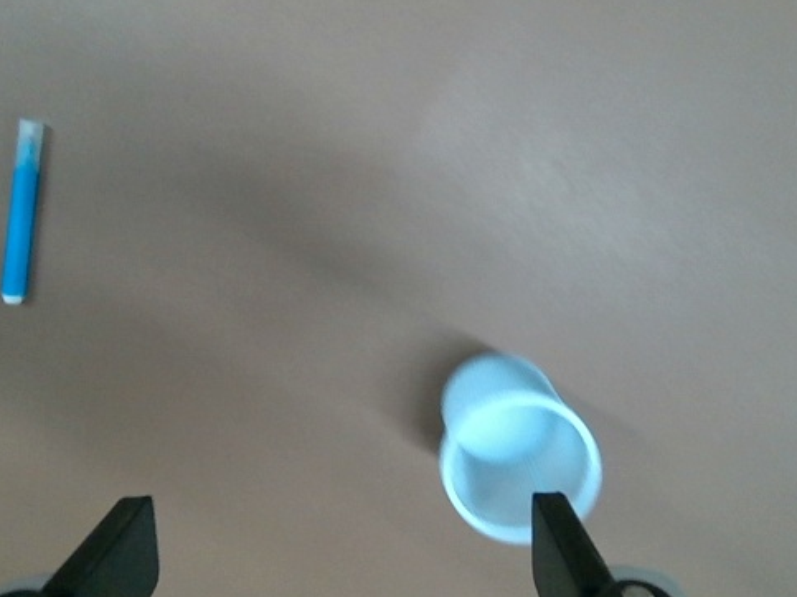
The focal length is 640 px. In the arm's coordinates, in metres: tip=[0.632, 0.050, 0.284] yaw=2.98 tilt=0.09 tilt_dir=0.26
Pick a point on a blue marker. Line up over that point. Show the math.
Blue marker: at (32, 131)
Going straight down, the gripper lands at: (402, 294)
Gap right in the picture ~ -0.257 m
Gap up in the picture ~ 0.116 m
Picture right, in the arm's axes = (cos(yaw), sin(yaw)) = (cos(2.98), sin(2.98)) = (-0.987, 0.161)
Picture up, in the arm's axes = (-sin(yaw), cos(yaw)) = (-0.161, -0.987)
Move = gap right * picture right + gap up * picture up = -0.257 * (-0.987, 0.161) + 0.116 * (-0.161, -0.987) = (0.235, -0.156) m
Goal = tip + move = (0.632, 0.050) + (0.235, -0.156) = (0.867, -0.106) m
Length of the move = sqrt(0.235**2 + (-0.156)**2) = 0.282 m
Lined up already (within 0.02 m)? 0.282 >= 0.02, so no
